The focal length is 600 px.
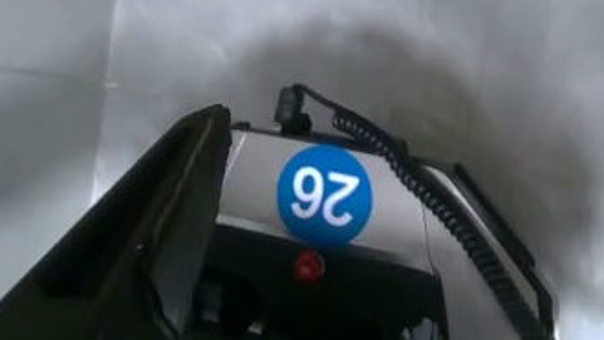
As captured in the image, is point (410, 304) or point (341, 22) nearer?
point (410, 304)

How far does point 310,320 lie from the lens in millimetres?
631

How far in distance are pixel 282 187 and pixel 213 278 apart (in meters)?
0.14

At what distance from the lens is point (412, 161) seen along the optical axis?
21.42 inches

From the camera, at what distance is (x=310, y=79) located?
2.791 ft

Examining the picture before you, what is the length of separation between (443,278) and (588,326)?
0.32 meters

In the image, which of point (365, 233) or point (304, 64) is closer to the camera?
point (365, 233)

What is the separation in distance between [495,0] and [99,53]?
0.59m

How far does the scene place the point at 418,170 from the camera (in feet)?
1.77

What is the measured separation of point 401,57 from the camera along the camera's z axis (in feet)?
2.61

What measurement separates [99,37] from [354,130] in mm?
535

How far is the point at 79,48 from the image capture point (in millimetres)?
930

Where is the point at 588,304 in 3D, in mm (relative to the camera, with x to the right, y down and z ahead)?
(364, 174, 728)

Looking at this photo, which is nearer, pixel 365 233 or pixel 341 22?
pixel 365 233

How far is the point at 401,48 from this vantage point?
31.33 inches

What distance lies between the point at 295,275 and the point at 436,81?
13.20 inches

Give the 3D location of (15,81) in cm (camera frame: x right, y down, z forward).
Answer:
(-36.3, -11.7, 84.9)

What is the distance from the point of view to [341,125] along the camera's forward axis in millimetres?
590

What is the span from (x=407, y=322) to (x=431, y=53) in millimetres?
369

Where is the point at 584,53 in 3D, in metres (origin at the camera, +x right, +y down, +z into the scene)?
(0.353, -0.146, 0.702)

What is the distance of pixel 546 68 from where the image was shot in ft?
2.37
